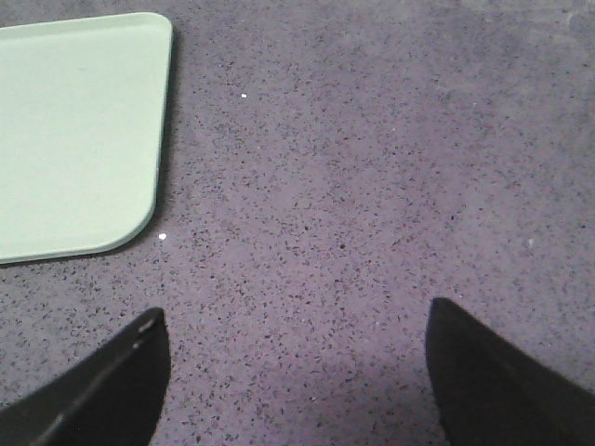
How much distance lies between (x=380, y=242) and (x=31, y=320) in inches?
8.49

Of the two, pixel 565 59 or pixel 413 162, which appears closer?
pixel 413 162

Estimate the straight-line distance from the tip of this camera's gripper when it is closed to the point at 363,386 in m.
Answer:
0.140

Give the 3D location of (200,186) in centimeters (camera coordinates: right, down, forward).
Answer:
(-6.7, -1.9, 32.6)

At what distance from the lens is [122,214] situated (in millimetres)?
312

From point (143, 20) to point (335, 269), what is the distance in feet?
1.054

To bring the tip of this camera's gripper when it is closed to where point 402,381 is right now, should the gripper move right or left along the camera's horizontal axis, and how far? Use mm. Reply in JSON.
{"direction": "right", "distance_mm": 53}

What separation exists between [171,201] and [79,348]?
109 mm

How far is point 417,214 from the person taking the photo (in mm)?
300

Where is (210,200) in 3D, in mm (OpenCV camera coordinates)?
(-58, -8, 318)

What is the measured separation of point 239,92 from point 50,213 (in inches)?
6.75

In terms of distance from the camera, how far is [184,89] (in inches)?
15.40

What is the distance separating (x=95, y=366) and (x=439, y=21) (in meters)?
0.429

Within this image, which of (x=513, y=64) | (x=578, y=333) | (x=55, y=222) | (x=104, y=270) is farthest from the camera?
(x=513, y=64)

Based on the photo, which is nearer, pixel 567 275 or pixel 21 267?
pixel 567 275

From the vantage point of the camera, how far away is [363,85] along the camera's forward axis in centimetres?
37.8

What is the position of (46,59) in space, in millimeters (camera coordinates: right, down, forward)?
(-229, -141, 426)

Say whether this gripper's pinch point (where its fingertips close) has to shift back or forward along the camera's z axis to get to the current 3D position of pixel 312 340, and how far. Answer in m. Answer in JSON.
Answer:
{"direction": "forward", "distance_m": 0.138}

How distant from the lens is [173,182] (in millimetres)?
330

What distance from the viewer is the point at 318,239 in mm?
293

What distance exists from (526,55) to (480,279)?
22.4cm

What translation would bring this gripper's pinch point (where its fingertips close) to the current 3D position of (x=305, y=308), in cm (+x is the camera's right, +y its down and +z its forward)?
(0.3, 2.4, 15.0)

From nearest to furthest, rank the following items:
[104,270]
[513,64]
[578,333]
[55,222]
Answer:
[578,333]
[104,270]
[55,222]
[513,64]

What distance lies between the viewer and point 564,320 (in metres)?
0.252

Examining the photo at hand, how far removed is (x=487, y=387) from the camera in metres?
0.083

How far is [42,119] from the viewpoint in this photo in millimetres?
376
